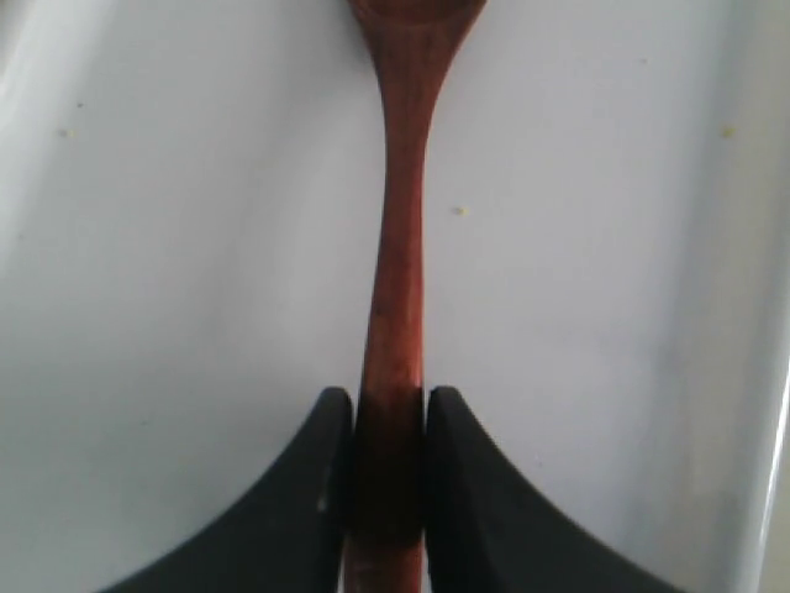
(1) Follow the gripper's pointing line: does it get within 0.6 in of the wooden spoon at (398, 273)?
Solution: no
(2) Tell me the distance from the camera to the wooden spoon at (398, 273).
Solution: roughly 4.5 in
